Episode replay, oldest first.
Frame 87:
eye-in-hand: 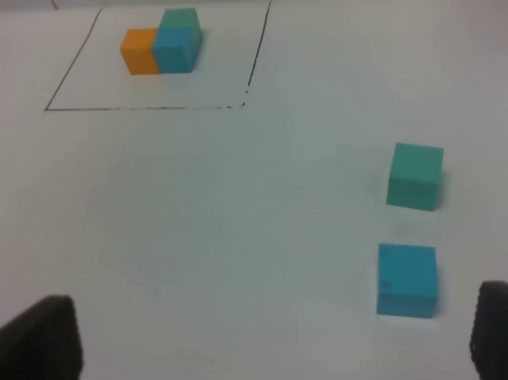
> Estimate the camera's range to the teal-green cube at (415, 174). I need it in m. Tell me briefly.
Roughly 0.383 m.
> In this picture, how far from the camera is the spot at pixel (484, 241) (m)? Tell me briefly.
Its depth is about 0.384 m.
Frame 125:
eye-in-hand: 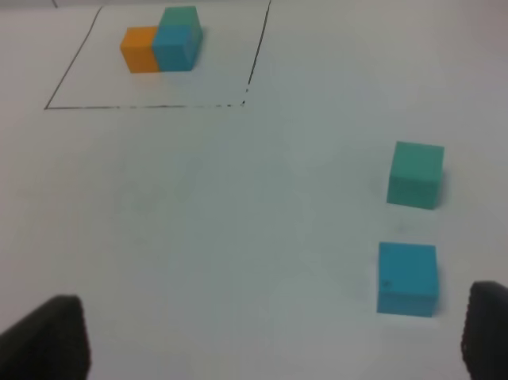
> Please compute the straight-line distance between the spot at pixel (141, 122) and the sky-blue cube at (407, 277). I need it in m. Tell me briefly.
About 0.327 m, straight-line.
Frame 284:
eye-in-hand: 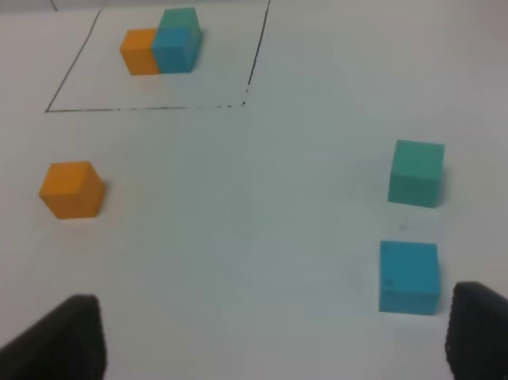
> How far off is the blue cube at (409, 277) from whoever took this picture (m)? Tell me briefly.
Close to 0.335 m.
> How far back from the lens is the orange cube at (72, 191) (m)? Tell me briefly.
0.427 m from the camera.
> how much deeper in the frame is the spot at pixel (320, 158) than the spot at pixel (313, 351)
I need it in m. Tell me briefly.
The spot at pixel (320, 158) is farther by 0.116 m.
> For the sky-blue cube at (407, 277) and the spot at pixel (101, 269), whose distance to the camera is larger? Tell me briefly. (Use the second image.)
My answer is the spot at pixel (101, 269).
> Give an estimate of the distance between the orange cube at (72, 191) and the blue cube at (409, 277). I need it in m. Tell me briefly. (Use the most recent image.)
Best guess: 0.288 m.
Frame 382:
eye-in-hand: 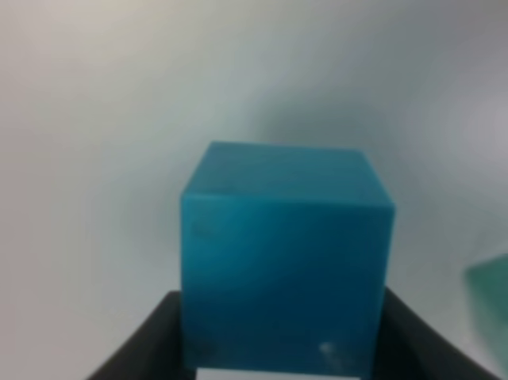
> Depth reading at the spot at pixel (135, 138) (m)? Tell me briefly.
Roughly 0.176 m from the viewpoint.
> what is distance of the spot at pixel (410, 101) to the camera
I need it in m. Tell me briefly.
It's 0.180 m away.
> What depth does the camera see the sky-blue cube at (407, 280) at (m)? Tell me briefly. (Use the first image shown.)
The depth is 0.336 m.
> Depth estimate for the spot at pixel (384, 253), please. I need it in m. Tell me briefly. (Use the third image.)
Somewhere near 0.349 m.
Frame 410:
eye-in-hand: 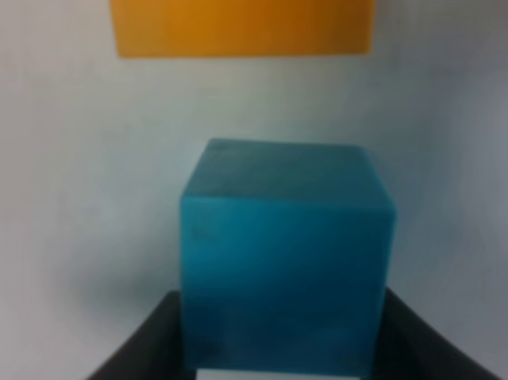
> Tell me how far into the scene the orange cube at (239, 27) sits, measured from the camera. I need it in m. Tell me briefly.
Maybe 0.099 m.
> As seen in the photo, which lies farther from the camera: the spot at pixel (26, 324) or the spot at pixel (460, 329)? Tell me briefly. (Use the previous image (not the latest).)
The spot at pixel (26, 324).
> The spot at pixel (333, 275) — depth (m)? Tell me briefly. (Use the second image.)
0.380 m.
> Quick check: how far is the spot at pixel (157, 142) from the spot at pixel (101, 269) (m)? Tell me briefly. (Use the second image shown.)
I get 0.151 m.
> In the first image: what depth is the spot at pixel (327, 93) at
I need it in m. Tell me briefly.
Approximately 0.520 m.
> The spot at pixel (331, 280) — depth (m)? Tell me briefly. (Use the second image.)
Somewhere near 0.378 m.
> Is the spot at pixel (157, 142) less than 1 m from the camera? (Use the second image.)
Yes.
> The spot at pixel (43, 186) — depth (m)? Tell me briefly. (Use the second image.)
Looks like 0.484 m.
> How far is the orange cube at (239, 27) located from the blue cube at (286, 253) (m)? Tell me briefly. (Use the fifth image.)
That's roughly 0.048 m.
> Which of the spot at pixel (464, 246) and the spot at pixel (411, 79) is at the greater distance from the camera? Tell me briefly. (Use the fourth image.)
The spot at pixel (464, 246) is further away.
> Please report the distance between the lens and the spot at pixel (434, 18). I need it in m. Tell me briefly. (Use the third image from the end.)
Approximately 0.575 m.
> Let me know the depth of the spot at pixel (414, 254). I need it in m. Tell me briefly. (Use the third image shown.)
I'd say 0.345 m.
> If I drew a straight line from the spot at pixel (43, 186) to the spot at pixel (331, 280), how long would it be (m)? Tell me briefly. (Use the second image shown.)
~0.300 m
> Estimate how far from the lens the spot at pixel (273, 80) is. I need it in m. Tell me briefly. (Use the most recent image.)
I'd say 0.112 m.
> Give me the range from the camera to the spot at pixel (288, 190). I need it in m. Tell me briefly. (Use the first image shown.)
Around 0.442 m.
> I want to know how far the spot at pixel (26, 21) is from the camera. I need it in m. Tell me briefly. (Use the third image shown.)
The depth is 0.710 m.
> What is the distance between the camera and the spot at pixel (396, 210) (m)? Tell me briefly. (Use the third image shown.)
The camera is 0.411 m from the spot at pixel (396, 210).
